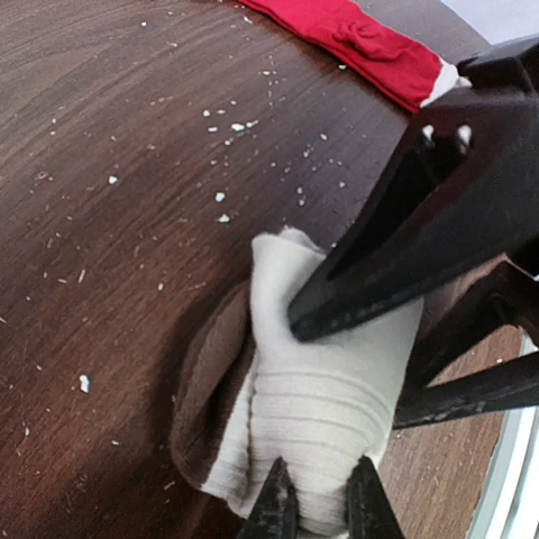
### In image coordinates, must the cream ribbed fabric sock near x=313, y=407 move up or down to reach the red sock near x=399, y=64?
up

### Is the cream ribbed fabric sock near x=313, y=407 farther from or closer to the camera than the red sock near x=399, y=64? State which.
closer

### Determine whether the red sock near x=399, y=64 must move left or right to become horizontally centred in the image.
left

